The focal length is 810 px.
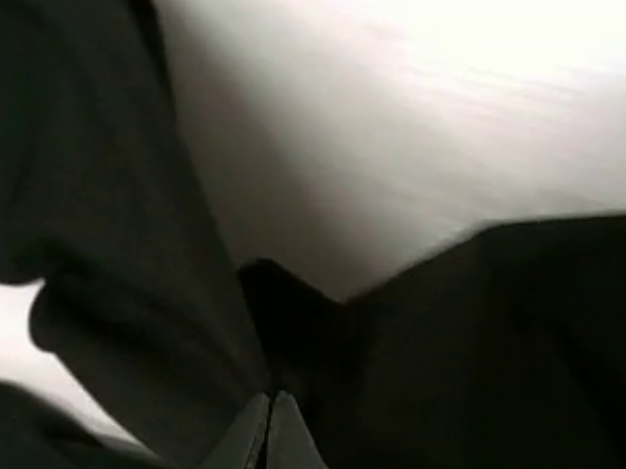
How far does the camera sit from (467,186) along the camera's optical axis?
24.6cm

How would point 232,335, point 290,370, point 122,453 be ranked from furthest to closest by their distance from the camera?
point 122,453 → point 290,370 → point 232,335

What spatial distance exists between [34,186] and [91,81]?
0.057 meters

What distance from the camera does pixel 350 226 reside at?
0.873 feet

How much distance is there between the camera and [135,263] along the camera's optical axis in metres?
0.269

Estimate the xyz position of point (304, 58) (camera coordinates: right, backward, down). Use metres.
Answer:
(-0.003, -0.259, -0.054)

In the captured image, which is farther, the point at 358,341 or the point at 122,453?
the point at 122,453

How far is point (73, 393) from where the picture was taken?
340 millimetres

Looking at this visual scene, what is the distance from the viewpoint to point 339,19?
251 millimetres

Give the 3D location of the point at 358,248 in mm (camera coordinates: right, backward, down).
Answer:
(15, -267, 5)

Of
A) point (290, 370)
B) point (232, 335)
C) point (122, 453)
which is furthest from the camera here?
point (122, 453)

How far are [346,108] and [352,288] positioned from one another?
59 mm

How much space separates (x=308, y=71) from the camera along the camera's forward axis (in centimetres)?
25.9

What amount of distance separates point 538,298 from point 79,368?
0.165 metres

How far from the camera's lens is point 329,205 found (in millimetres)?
267

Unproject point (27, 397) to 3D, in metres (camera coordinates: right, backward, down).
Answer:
(-0.127, -0.354, 0.073)

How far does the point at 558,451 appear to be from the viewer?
24.3cm

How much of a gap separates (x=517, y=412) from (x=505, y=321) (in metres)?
0.029

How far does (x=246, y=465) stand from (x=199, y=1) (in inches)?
7.85

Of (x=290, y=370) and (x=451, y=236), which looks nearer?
(x=451, y=236)

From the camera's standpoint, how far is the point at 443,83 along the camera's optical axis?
0.242 meters

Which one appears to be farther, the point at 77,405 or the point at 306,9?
the point at 77,405
